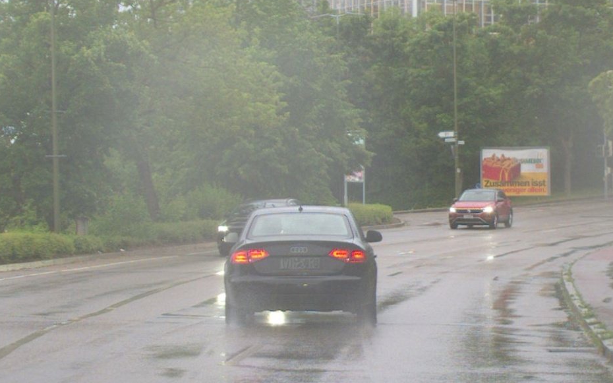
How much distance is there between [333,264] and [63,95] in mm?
33444

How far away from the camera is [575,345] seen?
21958mm

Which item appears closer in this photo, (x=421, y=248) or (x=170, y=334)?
(x=170, y=334)

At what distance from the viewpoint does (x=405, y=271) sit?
2759cm

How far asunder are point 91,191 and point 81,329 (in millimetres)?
34757

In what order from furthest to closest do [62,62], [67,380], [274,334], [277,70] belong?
1. [277,70]
2. [62,62]
3. [274,334]
4. [67,380]

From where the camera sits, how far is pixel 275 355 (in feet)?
81.8

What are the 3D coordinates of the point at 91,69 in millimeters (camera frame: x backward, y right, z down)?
(-57112, -5417, -3059)

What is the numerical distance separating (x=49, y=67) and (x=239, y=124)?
53.2 feet

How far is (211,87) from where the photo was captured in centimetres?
6526

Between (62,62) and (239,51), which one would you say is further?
(239,51)

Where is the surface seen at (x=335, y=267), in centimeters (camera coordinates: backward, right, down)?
(-2494, 32, 83)

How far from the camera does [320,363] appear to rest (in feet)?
81.7

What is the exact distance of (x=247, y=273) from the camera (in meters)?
24.9

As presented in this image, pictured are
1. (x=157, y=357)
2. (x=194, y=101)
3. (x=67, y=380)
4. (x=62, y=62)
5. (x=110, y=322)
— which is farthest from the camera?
(x=194, y=101)

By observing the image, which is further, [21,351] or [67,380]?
[21,351]

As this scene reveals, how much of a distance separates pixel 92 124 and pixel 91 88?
2.72 meters

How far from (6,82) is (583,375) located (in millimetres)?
39653

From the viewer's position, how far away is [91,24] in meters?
59.1

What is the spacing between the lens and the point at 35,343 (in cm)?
2125

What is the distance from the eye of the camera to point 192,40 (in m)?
65.5

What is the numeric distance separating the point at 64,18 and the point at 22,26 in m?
2.08

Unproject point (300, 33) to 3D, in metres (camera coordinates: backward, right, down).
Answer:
(-77.44, -0.21, -5.37)
